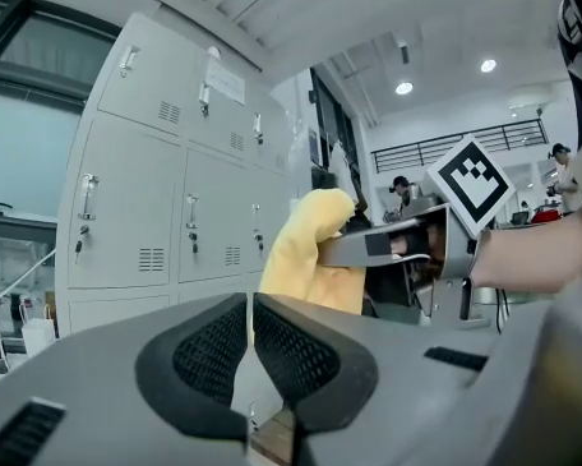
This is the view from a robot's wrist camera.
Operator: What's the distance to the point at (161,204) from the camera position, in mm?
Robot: About 460 millimeters
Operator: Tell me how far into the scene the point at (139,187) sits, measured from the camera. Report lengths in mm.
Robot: About 403 millimeters
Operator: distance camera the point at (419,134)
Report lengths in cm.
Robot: About 564.2 centimeters
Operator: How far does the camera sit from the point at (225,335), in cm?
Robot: About 8.8 centimeters
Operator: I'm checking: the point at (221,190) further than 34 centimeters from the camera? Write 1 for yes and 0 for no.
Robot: 1
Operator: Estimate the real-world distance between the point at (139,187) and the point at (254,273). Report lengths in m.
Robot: About 0.546 meters
